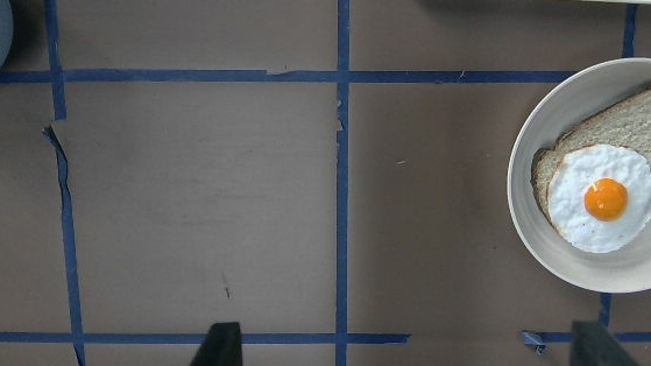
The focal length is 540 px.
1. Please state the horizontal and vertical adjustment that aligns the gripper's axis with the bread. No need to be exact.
right by 221 mm, up by 41 mm
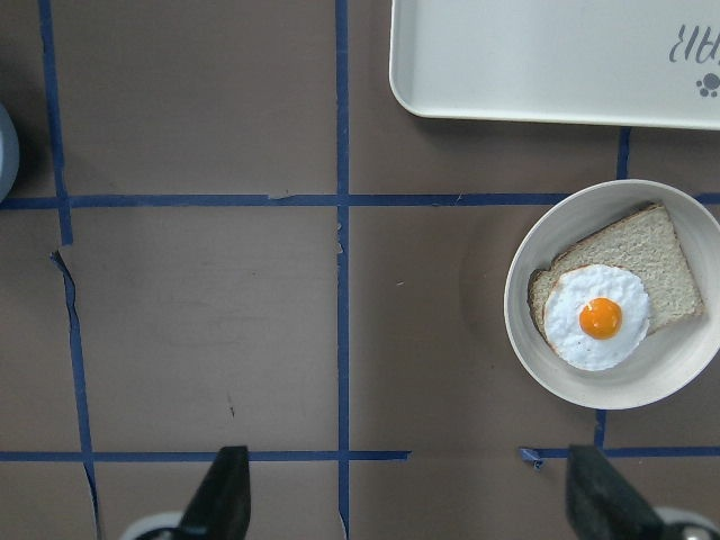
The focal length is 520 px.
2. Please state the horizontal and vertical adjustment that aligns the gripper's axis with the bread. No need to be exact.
right by 221 mm, up by 50 mm
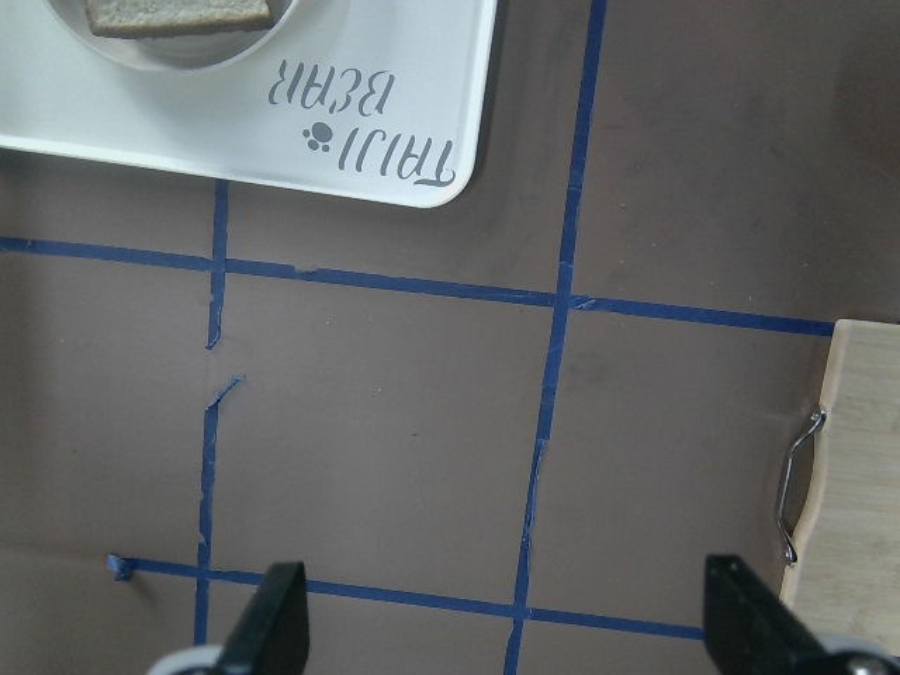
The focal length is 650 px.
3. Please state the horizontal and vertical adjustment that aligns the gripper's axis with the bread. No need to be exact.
left by 195 mm, up by 233 mm
